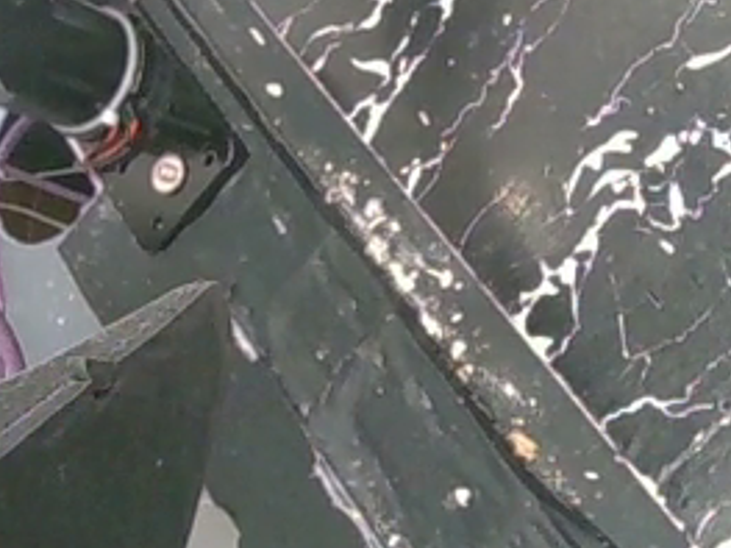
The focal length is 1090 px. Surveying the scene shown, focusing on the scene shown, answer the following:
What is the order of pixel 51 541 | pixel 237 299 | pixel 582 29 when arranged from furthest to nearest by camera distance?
pixel 237 299, pixel 582 29, pixel 51 541

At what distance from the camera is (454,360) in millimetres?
443

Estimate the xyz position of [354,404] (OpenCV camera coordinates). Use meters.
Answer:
(-0.003, 0.053, 0.463)

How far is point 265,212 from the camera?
50.9 cm

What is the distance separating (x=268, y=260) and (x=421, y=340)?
90 millimetres

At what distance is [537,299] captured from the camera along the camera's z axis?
16.41 inches

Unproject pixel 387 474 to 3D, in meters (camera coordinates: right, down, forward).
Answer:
(0.010, 0.079, 0.447)

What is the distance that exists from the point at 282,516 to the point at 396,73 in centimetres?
19.1

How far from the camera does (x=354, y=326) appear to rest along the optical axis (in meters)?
0.47

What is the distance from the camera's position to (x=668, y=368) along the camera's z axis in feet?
1.25

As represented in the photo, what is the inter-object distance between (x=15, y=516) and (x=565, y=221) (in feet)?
1.10

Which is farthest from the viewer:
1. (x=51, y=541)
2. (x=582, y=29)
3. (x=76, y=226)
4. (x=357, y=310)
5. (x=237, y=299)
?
(x=76, y=226)

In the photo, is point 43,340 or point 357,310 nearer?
point 357,310

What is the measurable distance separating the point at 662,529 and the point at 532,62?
0.19 meters

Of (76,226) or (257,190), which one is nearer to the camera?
(257,190)

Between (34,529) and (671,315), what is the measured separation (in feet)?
1.03

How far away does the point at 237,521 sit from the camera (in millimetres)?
484

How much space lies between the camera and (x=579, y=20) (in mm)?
423

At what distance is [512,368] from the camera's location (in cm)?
42.5

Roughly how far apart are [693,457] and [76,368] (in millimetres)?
297

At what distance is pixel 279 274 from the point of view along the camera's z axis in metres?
0.50

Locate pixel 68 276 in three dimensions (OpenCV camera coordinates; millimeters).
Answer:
(-145, 0, 571)

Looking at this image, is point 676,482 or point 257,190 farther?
point 257,190
